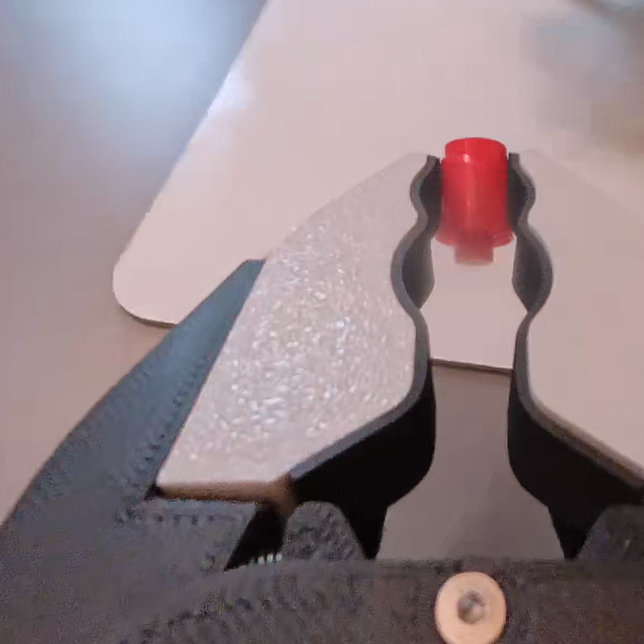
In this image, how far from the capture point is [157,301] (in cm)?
22.7

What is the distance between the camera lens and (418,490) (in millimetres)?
190

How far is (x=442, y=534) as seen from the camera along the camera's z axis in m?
0.184

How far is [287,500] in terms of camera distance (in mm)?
71

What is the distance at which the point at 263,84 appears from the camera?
282mm

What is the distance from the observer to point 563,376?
0.240 feet

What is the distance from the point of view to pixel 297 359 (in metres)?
0.083

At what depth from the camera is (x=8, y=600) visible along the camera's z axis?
0.224 feet

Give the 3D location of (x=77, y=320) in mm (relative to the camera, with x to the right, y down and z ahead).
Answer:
(-75, -4, 228)

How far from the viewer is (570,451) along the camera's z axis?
67 mm

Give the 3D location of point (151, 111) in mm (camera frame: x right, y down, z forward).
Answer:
(-71, -94, 276)
